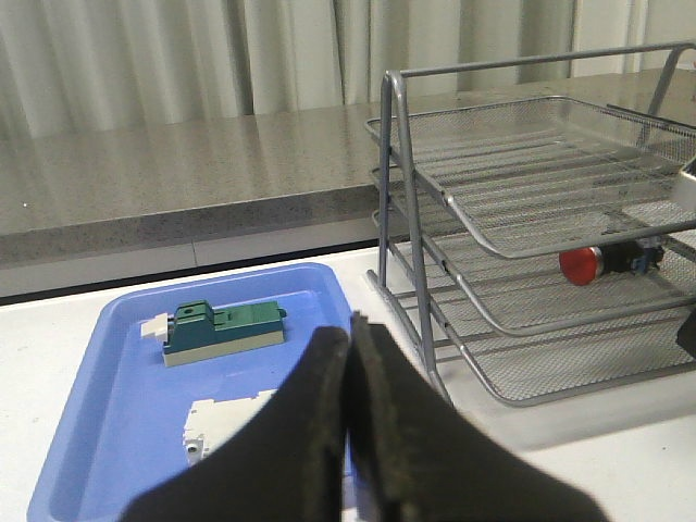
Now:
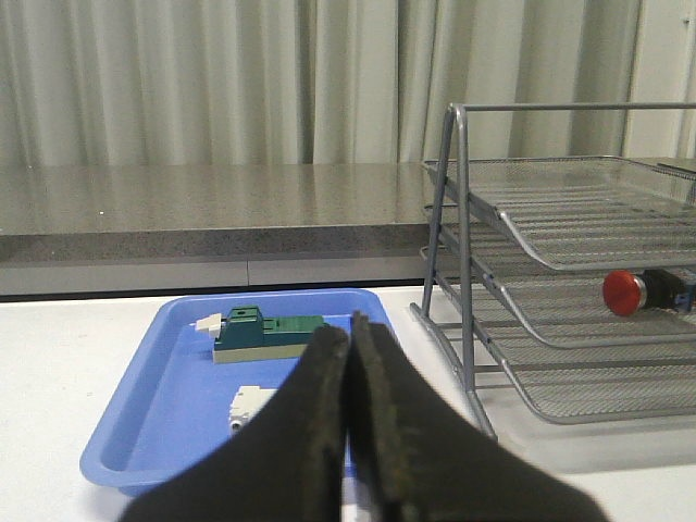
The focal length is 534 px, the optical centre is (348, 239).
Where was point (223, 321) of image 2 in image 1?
[170, 321]
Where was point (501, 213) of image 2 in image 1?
[448, 199]
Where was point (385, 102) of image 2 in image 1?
[324, 41]
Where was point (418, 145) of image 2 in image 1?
[363, 81]
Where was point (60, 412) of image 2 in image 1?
[5, 446]
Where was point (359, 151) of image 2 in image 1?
[302, 94]
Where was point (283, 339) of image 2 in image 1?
[236, 334]
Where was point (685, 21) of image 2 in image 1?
out of view
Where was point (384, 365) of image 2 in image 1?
on the gripper
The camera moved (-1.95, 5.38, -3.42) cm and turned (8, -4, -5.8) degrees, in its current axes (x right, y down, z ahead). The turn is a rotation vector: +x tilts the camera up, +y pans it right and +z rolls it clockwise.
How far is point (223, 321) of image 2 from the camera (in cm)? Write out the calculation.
In image 1: (170, 321)
Lens distortion: small
Without the rotation = (170, 321) rotated by (-8, 4, 5.8) degrees = (195, 380)
Disparity in y = 380 - 321 = 59 px
Pixels from centre = 380 - 239 = 141 px
Depth = (focal length · move down - pixels from centre · move ahead) / disparity = (534 · 5.38 - 141 · (-3.42)) / 59 = (2872.92 - (-482.22)) / 59 = 3355.14 / 59 = 56.9 cm
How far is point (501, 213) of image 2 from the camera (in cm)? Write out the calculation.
In image 1: (448, 199)
Lens distortion: small
Without the rotation = (448, 199) rotated by (-8, 4, 5.8) degrees = (487, 286)
Disparity in y = 286 - 213 = 73 px
Pixels from centre = 286 - 239 = 47 px
Depth = (focal length · move down - pixels from centre · move ahead) / disparity = (534 · 5.38 - 47 · (-3.42)) / 73 = (2872.92 - (-160.74)) / 73 = 3033.66 / 73 = 41.6 cm
